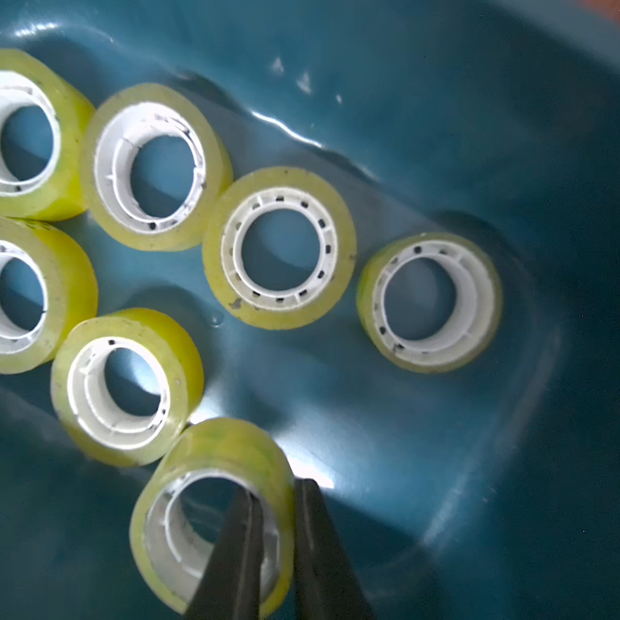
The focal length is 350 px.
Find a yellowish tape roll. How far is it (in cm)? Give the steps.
Pixel: (146, 112)
Endpoints: (116, 239), (187, 99)
Size in the image = sqrt((187 - 116)^2 + (239 - 99)^2) = 157 px
Actual size: about 4.5 cm
Depth = focal length * actual size / size in the image = 350 * 4.5 / 157 = 10.0 cm
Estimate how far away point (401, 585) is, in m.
0.130
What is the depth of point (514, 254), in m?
0.115
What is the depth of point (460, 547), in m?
0.125
